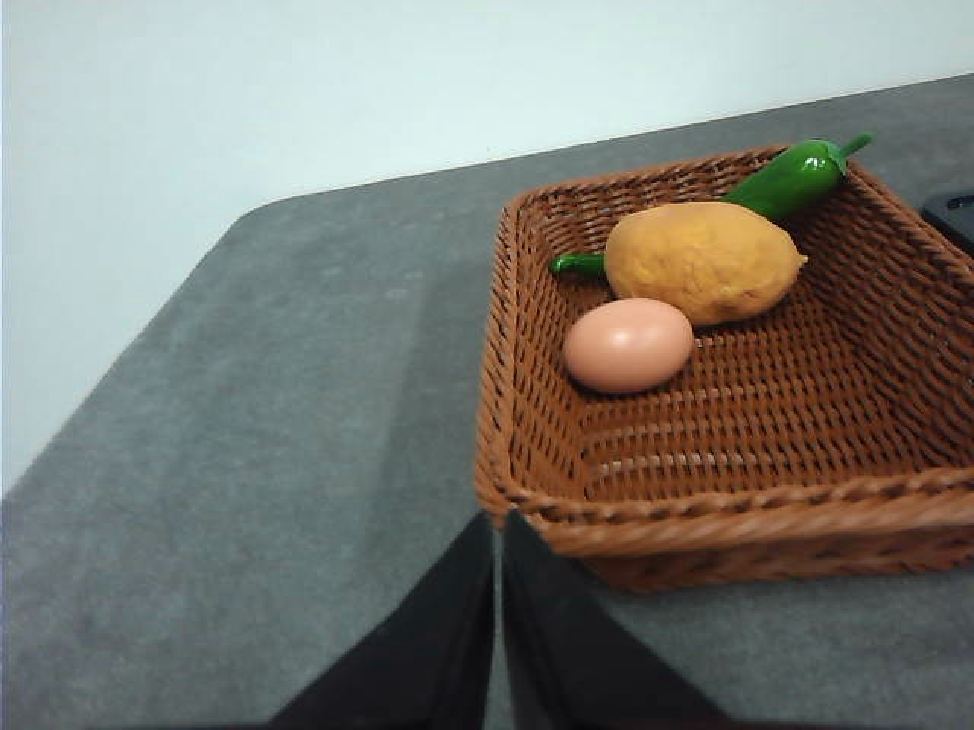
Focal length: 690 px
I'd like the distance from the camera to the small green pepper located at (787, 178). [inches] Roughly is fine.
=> Roughly 14 inches.
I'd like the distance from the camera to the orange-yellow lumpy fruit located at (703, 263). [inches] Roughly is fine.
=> Roughly 13 inches.
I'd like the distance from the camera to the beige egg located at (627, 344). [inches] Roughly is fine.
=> Roughly 12 inches.
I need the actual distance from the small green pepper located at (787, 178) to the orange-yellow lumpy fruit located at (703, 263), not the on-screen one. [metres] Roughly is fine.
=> 0.09 metres or so.
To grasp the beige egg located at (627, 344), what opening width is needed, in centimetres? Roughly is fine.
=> Roughly 4 centimetres.
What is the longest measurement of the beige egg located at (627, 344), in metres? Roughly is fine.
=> 0.06 metres, roughly.
